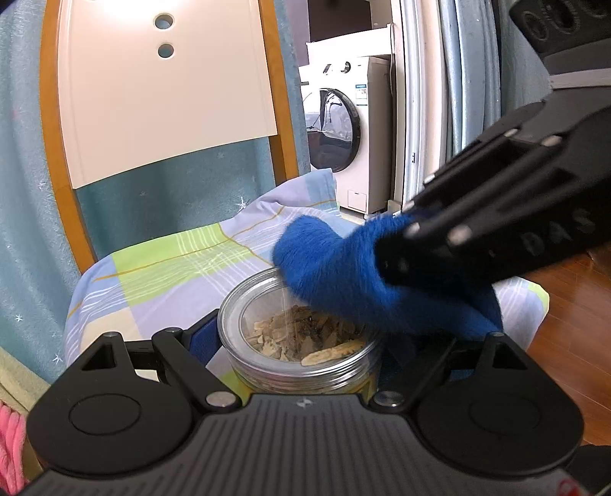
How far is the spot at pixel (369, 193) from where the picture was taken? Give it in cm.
It's roughly 138.1 centimetres from the lens.

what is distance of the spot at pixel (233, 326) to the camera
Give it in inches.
The depth is 4.9 inches.

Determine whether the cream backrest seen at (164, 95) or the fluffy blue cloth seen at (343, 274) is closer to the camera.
The fluffy blue cloth is closest.

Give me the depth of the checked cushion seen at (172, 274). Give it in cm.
Estimated at 32.0 centimetres.

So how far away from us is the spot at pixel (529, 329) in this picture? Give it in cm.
Its depth is about 21.6 centimetres.

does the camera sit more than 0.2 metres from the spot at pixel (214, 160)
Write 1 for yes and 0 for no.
1

